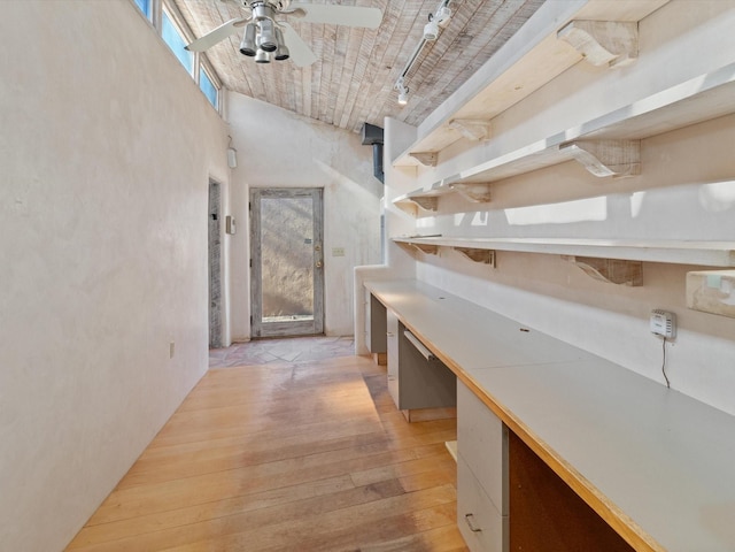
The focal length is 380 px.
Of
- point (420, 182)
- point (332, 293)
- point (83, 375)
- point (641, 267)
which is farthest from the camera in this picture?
point (332, 293)

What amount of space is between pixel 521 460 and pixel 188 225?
119 inches

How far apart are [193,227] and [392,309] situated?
6.42ft

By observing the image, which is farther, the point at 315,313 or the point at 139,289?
the point at 315,313

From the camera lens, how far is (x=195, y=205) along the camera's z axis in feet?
11.2

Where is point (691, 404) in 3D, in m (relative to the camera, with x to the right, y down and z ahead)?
(0.98, 0.39, 1.13)

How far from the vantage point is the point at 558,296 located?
5.95ft

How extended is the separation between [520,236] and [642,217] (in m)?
0.79

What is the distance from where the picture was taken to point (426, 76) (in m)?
2.94

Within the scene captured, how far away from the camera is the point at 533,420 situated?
1061 millimetres

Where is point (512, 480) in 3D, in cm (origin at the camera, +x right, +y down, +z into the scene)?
(48, 67, 123)

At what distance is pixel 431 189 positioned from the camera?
2686 mm

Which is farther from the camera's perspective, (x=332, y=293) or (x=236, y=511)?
(x=332, y=293)

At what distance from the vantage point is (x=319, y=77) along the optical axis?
147 inches

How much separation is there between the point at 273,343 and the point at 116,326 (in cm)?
301

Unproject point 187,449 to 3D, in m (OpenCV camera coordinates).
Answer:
(-1.16, 1.12, 2.43)

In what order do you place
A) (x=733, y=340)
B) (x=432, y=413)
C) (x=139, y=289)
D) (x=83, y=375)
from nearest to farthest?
(x=733, y=340) → (x=83, y=375) → (x=139, y=289) → (x=432, y=413)

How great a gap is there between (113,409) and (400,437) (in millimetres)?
1701

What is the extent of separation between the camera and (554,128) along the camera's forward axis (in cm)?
178

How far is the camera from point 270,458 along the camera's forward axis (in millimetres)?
2309

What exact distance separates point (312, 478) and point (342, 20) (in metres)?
2.45

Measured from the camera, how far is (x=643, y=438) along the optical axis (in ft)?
3.13

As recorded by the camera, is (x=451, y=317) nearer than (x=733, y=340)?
No
